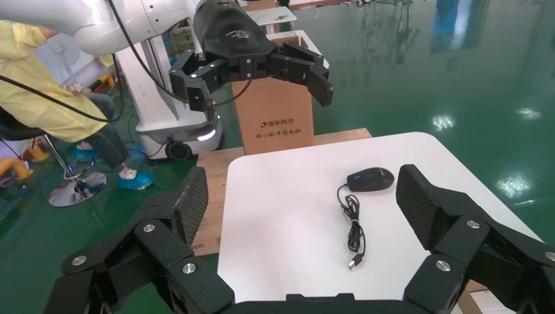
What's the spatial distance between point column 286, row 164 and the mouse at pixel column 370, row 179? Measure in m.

0.22

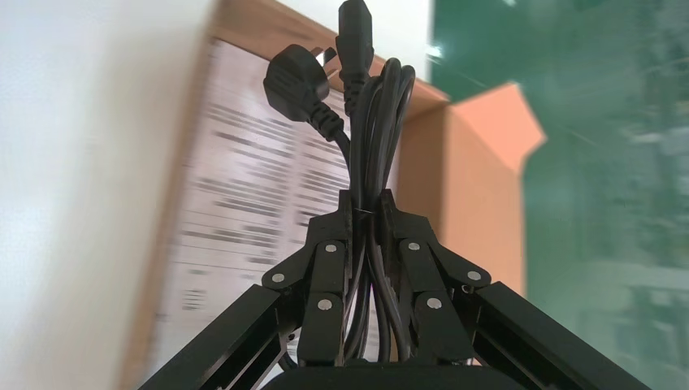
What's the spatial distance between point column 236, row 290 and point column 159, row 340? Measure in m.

0.05

